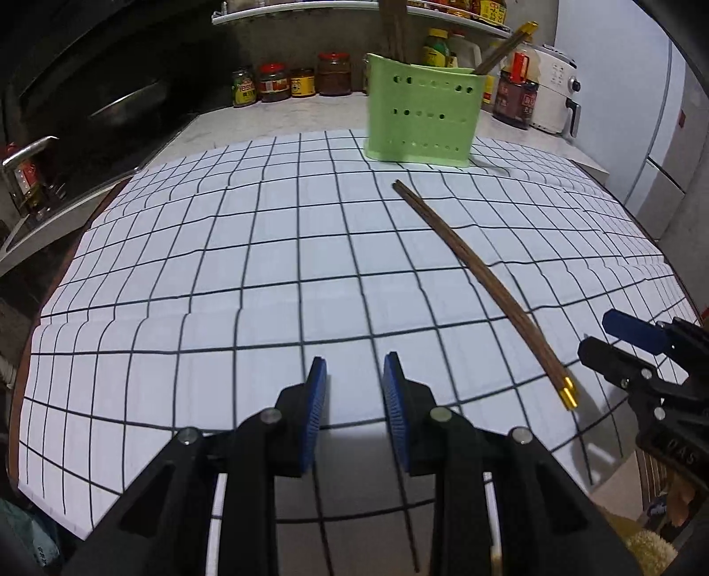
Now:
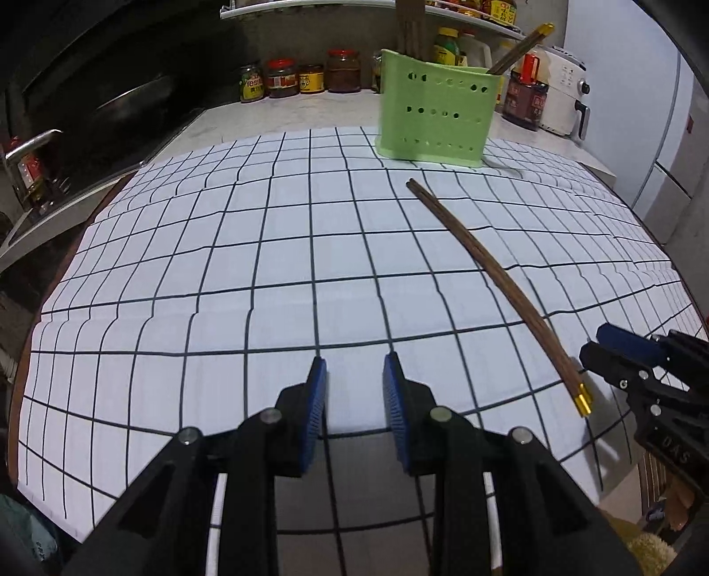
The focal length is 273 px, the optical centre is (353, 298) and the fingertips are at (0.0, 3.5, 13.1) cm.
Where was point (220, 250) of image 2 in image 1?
[212, 253]
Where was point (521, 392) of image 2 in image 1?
[504, 386]
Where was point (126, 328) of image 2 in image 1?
[122, 329]
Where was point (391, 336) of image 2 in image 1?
[372, 332]
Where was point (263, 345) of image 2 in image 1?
[251, 342]
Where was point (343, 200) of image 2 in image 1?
[330, 202]
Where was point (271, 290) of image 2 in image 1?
[259, 291]
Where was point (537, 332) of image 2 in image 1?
[521, 327]
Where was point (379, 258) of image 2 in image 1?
[363, 258]
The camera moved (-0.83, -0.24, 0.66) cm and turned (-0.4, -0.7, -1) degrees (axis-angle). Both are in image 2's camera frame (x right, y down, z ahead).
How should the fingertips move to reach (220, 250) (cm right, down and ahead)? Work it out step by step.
Match in image 1: (212, 253)
Lens distortion: too large to triangulate
Depth ≈ 19.2 cm
Right of the camera ≈ -10.3 cm
Down from the camera ≈ -3.8 cm
Offset = (right, down, depth) - fingertips = (-10.3, -3.8, 19.2) - (0.0, 3.5, 13.1) = (-10.3, -7.3, 6.1) cm
Between the fingers? no
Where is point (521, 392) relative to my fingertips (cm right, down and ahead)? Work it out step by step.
Match in image 1: (504, 386)
Lens distortion: too large to triangulate
Depth ≈ 13.0 cm
Right of the camera ≈ 9.8 cm
Down from the camera ≈ 5.5 cm
Offset = (right, down, depth) - fingertips = (9.8, 5.5, 13.0) - (0.0, 3.5, 13.1) = (9.8, 2.0, -0.1) cm
Between the fingers? no
